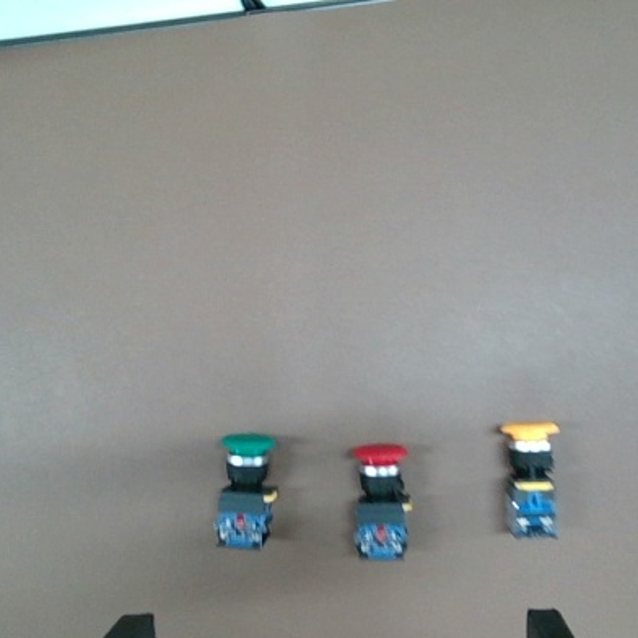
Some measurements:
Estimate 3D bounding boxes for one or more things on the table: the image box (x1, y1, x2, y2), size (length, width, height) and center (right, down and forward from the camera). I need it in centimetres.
1. yellow-topped toy figure: [500, 422, 560, 537]; [7.5, 3.6, 3.1]; [14.6, 11.0, 41.9] cm
2. red-topped toy figure: [353, 443, 412, 560]; [8.0, 3.7, 2.9]; [4.5, 12.8, 43.5] cm

